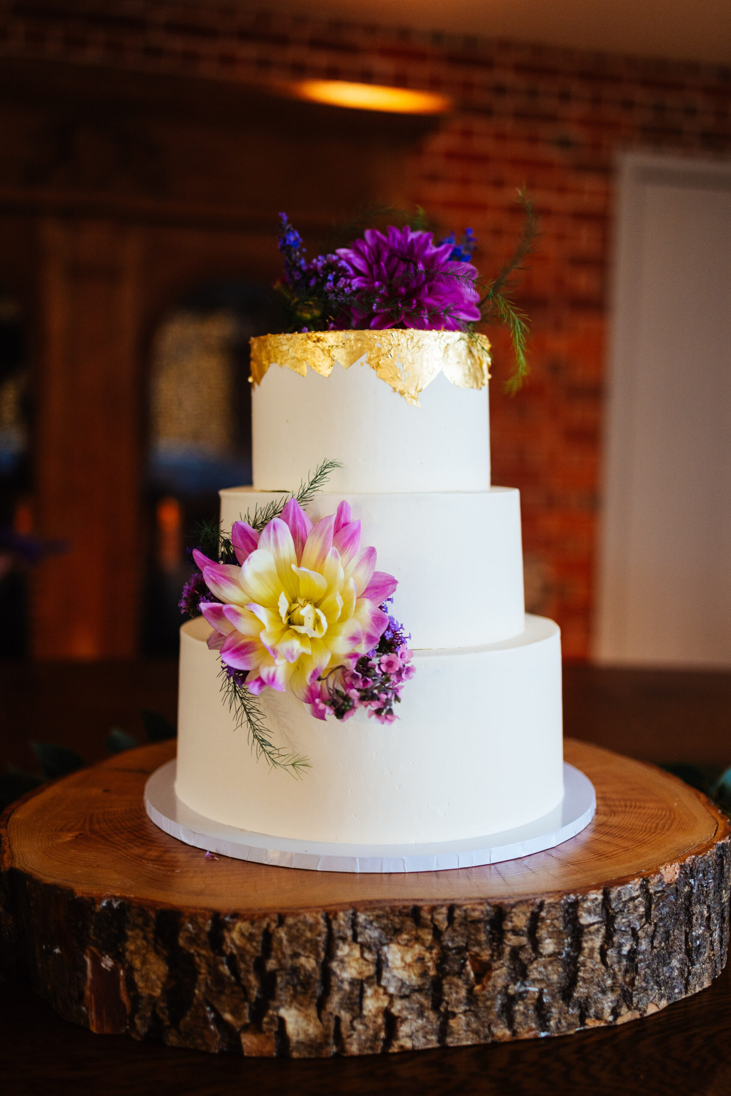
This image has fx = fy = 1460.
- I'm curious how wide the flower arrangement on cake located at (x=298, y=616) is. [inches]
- 5.6 inches
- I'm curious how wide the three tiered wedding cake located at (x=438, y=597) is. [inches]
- 9.8 inches
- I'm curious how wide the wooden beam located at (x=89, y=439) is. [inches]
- 5.9 inches
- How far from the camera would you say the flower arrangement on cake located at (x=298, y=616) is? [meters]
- 0.904 meters
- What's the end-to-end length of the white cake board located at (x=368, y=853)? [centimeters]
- 27.2 centimeters
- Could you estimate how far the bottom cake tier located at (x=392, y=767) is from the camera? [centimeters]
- 94.1 centimeters
